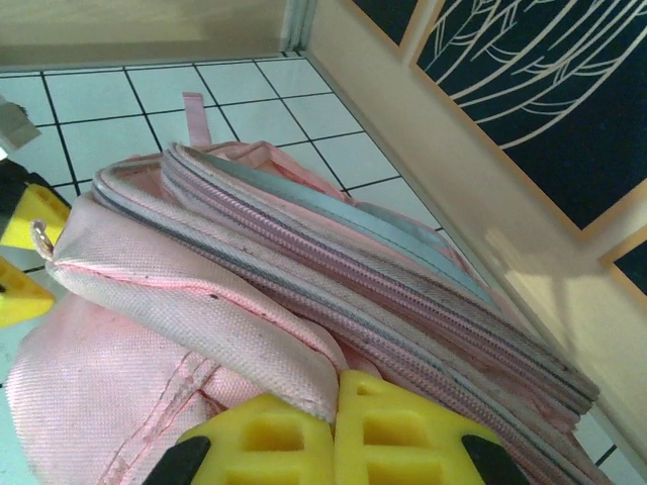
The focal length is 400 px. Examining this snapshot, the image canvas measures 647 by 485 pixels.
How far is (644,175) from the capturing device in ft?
1.194

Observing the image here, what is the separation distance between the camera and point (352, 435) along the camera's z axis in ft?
0.208

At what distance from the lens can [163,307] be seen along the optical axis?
0.080m

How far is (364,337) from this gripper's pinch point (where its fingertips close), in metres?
0.015

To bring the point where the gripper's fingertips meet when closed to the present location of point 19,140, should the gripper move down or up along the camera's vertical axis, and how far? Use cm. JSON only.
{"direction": "up", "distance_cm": 9.7}

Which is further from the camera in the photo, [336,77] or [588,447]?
[336,77]

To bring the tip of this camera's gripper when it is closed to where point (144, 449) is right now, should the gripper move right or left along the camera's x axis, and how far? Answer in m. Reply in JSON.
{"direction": "left", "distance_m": 0.040}

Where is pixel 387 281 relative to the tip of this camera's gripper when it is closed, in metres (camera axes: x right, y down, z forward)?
(0.015, -0.025, 0.015)

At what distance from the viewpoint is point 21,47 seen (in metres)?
0.554

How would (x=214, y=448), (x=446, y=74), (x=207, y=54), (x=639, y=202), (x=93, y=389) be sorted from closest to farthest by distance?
(x=214, y=448), (x=93, y=389), (x=639, y=202), (x=446, y=74), (x=207, y=54)

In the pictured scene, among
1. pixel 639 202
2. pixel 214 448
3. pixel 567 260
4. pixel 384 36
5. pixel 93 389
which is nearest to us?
pixel 214 448

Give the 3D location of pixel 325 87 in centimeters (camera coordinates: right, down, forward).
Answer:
(0.3, -26.6, 66.4)

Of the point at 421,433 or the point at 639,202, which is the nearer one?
the point at 421,433

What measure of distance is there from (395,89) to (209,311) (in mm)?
585

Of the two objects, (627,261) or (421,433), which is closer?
(421,433)

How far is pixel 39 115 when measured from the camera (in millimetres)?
476

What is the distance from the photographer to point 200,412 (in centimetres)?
8.2

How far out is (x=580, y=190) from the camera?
414 millimetres

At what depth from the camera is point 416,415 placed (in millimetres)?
70

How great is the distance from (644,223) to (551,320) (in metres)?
0.152

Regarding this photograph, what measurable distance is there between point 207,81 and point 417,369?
604 mm

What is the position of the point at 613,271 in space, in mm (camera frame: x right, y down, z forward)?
(298, 25, 406)

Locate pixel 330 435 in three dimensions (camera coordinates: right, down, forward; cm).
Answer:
(0.1, 3.0, 6.4)

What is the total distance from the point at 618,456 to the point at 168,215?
0.510 meters

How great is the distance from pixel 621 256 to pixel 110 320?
464mm

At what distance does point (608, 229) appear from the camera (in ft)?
1.317

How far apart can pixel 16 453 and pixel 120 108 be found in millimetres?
405
